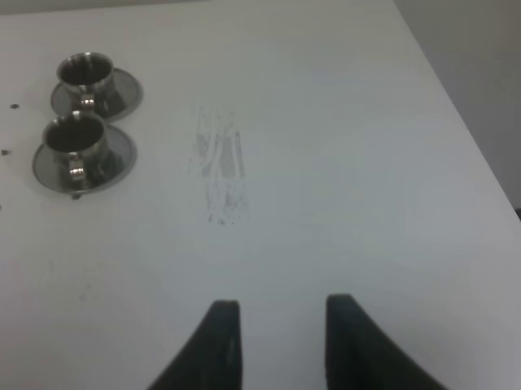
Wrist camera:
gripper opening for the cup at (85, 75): 5.5 centimetres.
